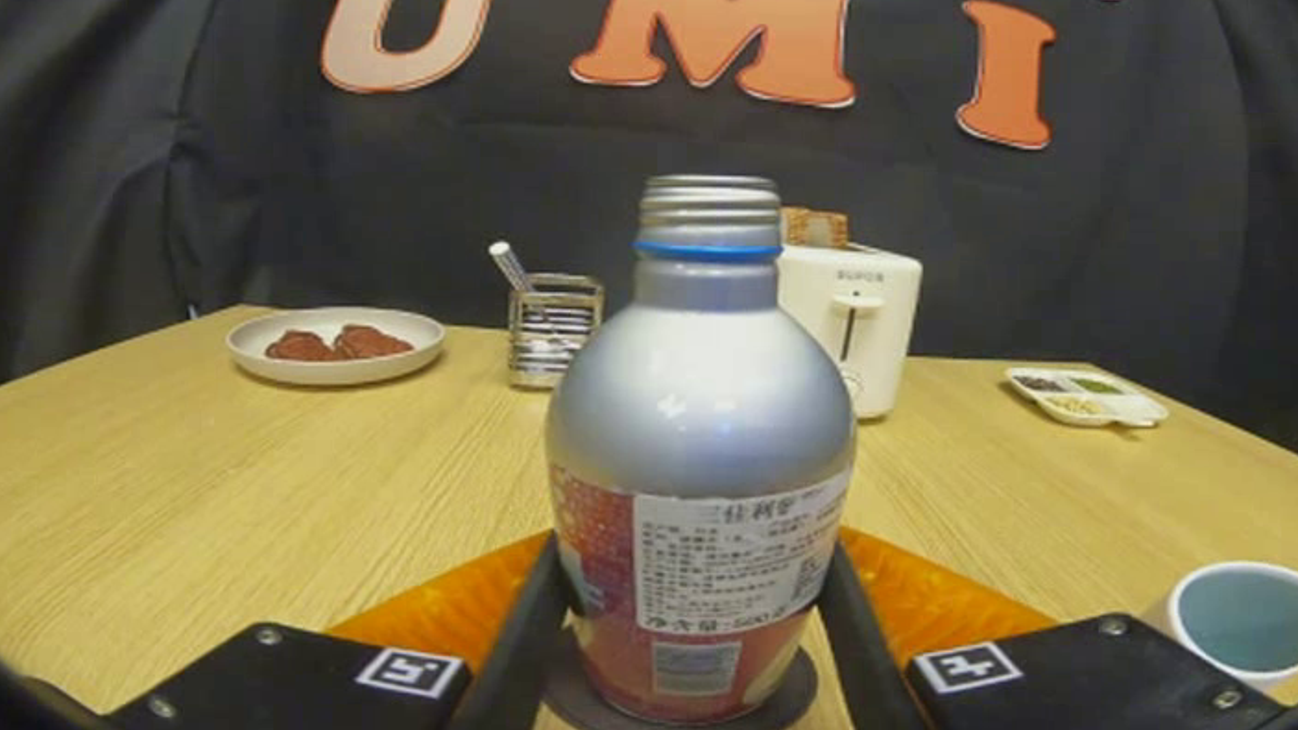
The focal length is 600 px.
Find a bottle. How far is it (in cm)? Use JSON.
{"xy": [702, 413], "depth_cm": 10.2}
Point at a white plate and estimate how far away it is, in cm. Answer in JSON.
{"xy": [1129, 403], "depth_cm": 48.8}
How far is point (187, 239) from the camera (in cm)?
73.7
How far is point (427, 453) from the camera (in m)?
0.36
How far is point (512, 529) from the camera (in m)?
0.29
